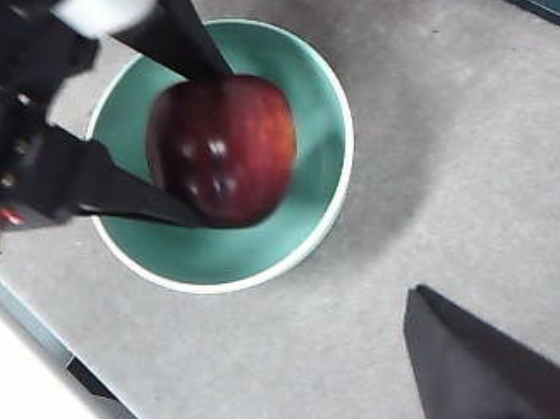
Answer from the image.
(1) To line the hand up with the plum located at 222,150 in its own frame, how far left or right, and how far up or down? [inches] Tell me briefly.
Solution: You'd move 0.7 in to the right and 1.4 in down.
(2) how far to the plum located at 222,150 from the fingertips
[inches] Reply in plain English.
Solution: Straight-line range from the fingertips to the plum located at 222,150: 6.3 in.
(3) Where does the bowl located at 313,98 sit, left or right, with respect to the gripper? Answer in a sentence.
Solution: To reach the bowl located at 313,98, the hand has to go right.
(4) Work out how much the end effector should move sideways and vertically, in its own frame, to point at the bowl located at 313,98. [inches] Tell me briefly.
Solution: Shift 2.4 in to the right and 1.4 in down.
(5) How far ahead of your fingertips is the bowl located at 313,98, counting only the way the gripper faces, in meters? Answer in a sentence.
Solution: In the gripper's forward direction, the gap from the tips to the bowl located at 313,98 measures 0.211 m.
